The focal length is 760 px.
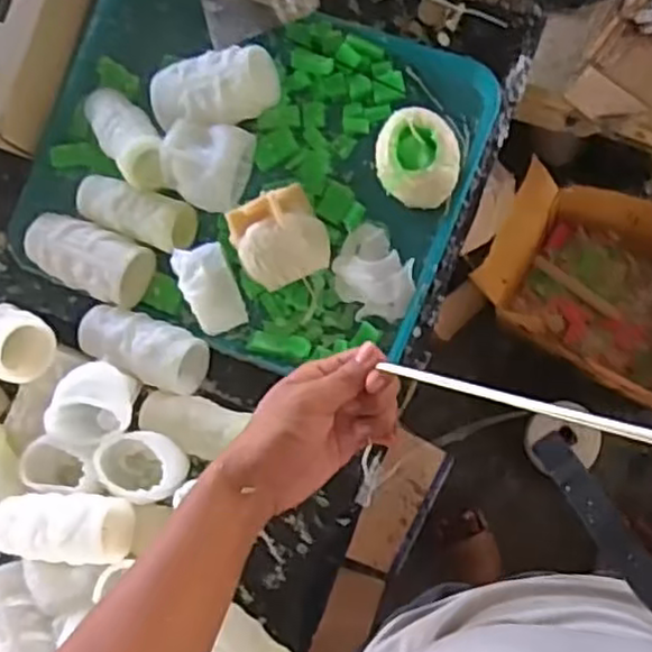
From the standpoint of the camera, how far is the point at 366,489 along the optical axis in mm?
745

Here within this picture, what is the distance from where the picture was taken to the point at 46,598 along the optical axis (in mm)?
729

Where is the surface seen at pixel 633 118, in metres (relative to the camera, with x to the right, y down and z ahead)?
(0.416, -0.273, 1.008)

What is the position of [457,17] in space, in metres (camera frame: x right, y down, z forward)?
(0.134, -0.296, 0.767)

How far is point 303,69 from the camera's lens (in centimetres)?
79.3

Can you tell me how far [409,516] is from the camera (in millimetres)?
1199

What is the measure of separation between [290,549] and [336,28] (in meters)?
0.511

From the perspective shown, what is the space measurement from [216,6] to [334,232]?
258 millimetres

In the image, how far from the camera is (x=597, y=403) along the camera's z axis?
1.319 m

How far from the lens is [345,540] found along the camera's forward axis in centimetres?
73.5

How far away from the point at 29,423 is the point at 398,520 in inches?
24.26

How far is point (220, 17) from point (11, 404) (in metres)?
0.436

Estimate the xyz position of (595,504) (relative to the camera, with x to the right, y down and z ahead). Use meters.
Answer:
(0.188, 0.125, 0.500)

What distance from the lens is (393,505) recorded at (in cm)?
119.1

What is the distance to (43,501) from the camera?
2.289ft

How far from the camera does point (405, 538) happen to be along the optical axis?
3.929 feet

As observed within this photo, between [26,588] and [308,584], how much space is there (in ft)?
0.876

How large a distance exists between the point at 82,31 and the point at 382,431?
568mm
